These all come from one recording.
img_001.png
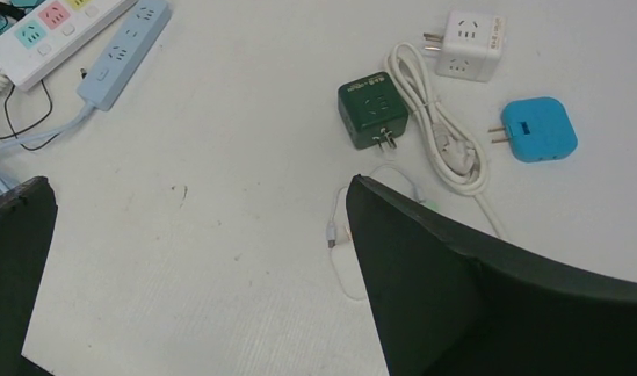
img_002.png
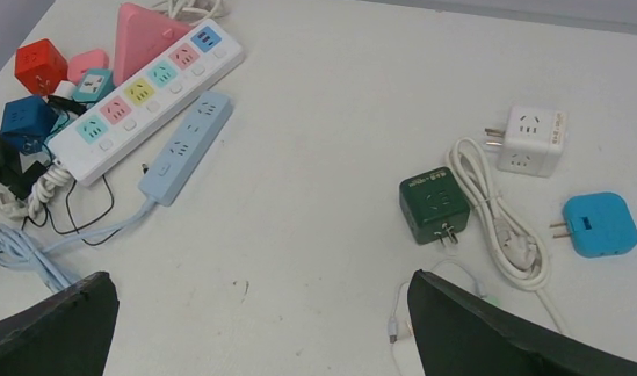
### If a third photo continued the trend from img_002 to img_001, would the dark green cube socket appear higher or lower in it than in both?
higher

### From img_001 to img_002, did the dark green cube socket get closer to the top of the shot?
no

